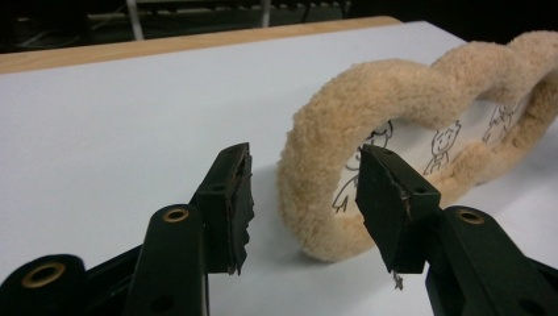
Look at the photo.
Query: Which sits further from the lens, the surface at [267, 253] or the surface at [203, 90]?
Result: surface at [203, 90]
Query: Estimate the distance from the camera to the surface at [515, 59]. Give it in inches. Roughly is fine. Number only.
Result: 7
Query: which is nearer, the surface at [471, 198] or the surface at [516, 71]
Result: surface at [516, 71]
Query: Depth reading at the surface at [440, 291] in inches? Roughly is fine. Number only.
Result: 3
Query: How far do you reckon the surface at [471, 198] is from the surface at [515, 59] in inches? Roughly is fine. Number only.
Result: 5
